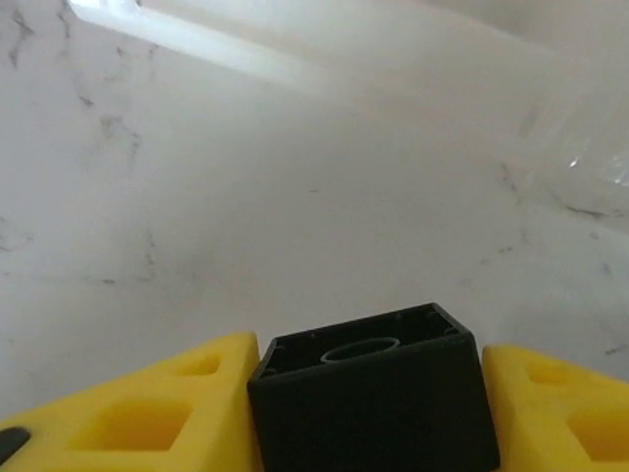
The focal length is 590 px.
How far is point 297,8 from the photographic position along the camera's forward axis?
0.12 metres

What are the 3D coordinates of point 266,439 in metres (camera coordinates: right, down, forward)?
(-0.006, 0.027, 0.083)

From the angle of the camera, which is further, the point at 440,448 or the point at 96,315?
the point at 96,315

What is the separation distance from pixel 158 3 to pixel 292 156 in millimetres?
52

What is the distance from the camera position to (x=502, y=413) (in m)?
0.08

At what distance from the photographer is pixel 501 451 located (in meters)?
0.08

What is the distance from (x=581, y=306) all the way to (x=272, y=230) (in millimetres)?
89

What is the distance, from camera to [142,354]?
15.3 centimetres

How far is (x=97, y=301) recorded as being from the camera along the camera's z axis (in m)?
0.15

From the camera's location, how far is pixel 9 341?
0.15m

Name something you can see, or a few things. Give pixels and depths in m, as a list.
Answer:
- containers (343,24): 0.123 m

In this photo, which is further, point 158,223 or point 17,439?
point 158,223

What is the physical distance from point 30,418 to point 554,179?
0.468ft

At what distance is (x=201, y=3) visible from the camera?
0.410 feet

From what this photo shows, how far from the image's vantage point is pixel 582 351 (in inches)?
6.36

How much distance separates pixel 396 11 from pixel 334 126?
4.7cm

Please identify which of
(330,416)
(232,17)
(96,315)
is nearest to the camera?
(330,416)

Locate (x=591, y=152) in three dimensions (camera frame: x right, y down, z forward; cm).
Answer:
(6.3, -1.9, 12.9)
